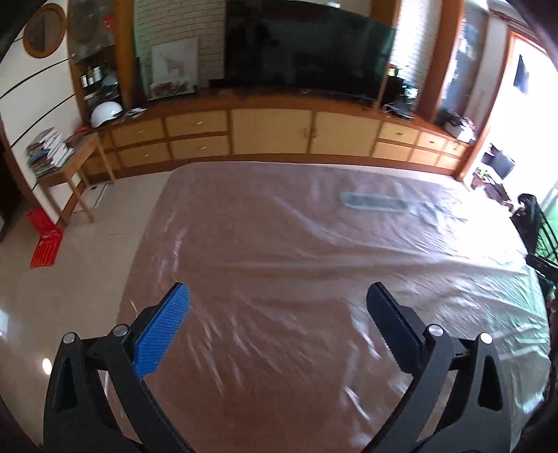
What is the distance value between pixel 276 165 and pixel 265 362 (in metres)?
0.22

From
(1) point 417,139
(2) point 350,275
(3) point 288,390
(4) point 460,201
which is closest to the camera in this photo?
(3) point 288,390

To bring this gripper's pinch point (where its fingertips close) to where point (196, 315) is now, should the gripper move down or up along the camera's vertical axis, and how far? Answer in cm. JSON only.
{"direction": "down", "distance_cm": 3.1}

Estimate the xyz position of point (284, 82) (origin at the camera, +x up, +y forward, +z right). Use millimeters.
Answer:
(1050, 1290, 54)

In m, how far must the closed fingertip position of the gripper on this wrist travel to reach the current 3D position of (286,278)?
0.04

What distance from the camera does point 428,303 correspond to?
15.9cm

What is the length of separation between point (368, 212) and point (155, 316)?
22.5cm

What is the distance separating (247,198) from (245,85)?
1.45 metres

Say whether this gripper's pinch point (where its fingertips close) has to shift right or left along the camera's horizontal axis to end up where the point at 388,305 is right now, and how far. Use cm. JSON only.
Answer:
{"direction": "right", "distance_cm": 5.1}

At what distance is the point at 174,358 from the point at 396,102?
202.9cm

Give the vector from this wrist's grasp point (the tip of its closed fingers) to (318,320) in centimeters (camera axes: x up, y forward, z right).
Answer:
(-3.5, 1.9, 3.2)

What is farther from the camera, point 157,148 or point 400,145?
point 400,145

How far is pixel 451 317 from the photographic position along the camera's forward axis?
14.7 cm

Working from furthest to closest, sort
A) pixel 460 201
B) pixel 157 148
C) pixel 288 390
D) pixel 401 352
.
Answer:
pixel 157 148
pixel 460 201
pixel 288 390
pixel 401 352

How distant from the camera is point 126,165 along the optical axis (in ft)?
4.39

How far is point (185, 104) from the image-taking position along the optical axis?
47.32 inches

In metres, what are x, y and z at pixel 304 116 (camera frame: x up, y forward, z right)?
(0.769, 1.329, 0.191)

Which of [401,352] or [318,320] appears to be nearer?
[401,352]

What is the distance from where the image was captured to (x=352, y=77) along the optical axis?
1259 millimetres

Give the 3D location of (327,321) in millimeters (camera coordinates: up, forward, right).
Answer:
(-72, 149, 39)

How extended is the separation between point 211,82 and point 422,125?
6.279 feet

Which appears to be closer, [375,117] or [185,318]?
[185,318]

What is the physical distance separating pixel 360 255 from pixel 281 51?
1.52 meters

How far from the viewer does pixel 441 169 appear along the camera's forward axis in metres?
1.83

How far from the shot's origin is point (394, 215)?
0.23 meters

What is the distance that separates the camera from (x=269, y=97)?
131.2cm

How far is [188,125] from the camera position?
124.1 cm
